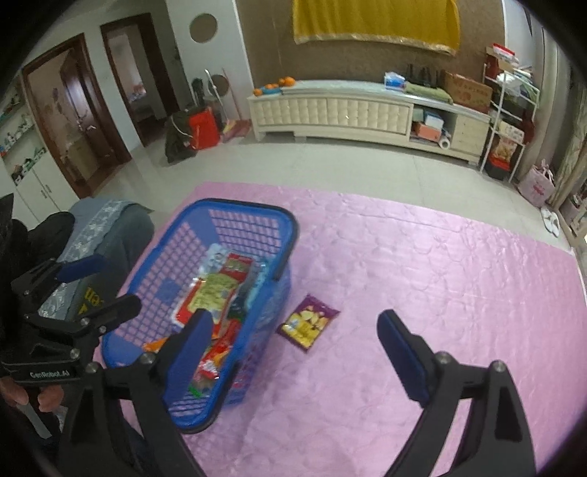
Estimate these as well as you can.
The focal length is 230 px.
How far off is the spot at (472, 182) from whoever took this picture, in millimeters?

Maybe 1076 millimeters.

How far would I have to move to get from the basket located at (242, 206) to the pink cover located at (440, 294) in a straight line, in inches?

It's about 12.7 inches.

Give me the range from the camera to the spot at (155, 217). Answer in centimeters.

The depth is 125.8 centimeters.

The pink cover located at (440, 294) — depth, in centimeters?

Close to 29.5 centimeters.

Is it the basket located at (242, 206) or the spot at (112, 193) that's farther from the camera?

The spot at (112, 193), I'd say.

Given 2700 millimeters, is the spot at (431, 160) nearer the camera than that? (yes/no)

Yes.

